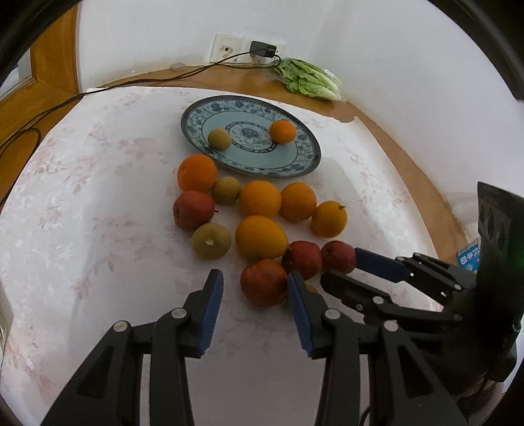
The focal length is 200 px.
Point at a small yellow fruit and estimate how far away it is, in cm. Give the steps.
Pixel: (330, 216)
Endpoints: (325, 237), (333, 200)
Apparent span = sqrt((333 - 325)^2 + (237 - 200)^2) = 38 px
True span ≈ 3.4 cm
Depth = focal length * true span / apparent span = 200 * 3.4 / 38 = 17.9 cm
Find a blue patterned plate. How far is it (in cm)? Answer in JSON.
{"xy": [248, 119], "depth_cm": 25.5}
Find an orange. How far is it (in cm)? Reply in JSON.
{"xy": [197, 170], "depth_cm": 14.9}
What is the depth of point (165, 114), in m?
0.22
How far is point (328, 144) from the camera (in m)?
0.29
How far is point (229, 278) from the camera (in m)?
0.14
